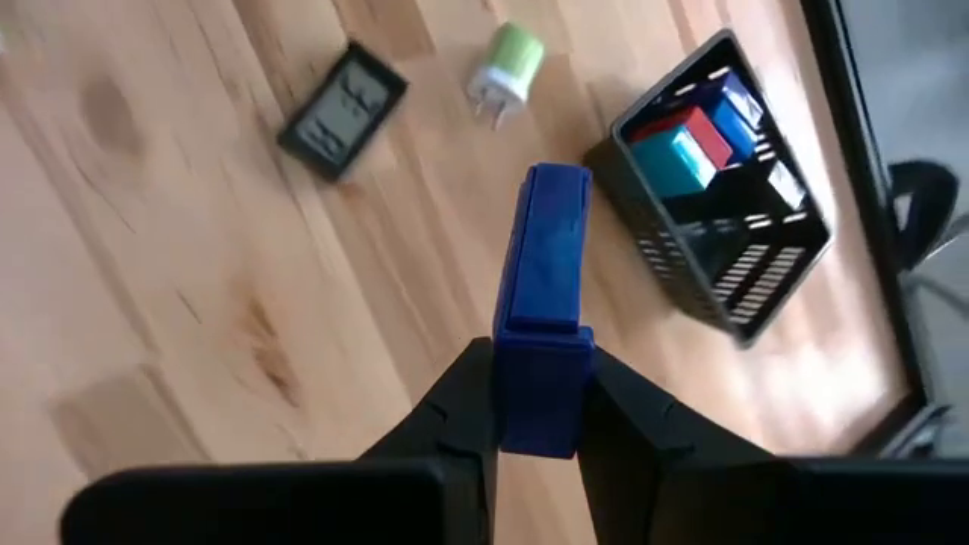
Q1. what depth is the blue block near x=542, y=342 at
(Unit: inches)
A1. 3.3 inches

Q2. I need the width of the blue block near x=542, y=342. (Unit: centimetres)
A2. 1.5 centimetres

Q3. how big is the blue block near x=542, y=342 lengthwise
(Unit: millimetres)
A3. 66 millimetres

